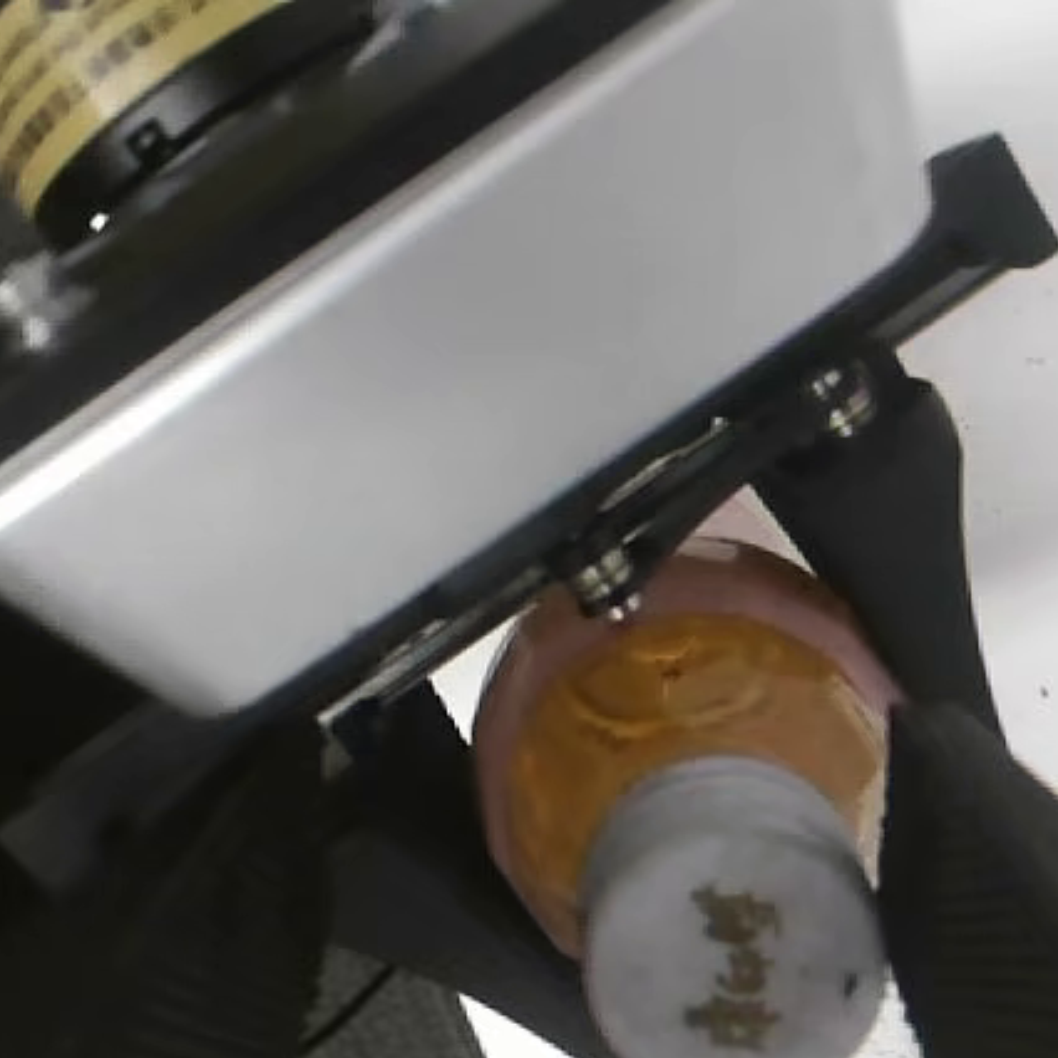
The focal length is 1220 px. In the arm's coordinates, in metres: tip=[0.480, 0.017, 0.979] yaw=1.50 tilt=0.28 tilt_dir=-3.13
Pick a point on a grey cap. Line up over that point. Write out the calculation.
Grey cap: at (733, 957)
Spot straight below the gripper: (611, 806)
Gap right in the picture ≈ 0.012 m
Gap up in the picture ≈ -0.011 m
Picture right, in the arm's axes = (cos(yaw), sin(yaw)) = (cos(1.50), sin(1.50)) = (0.071, 0.997)
Picture up, in the arm's axes = (-sin(yaw), cos(yaw)) = (-0.997, 0.071)
Move = gap right × picture right + gap up × picture up = 0.012 × (0.071, 0.997) + (-0.011) × (-0.997, 0.071) = (0.012, 0.011) m
Target = tip + move = (0.480, 0.017) + (0.012, 0.011) = (0.492, 0.028) m
Length of the move = √(0.012² + 0.011²) = 0.016 m
Lined up before the move (within 0.02 m)? 0.016 < 0.02, so yes
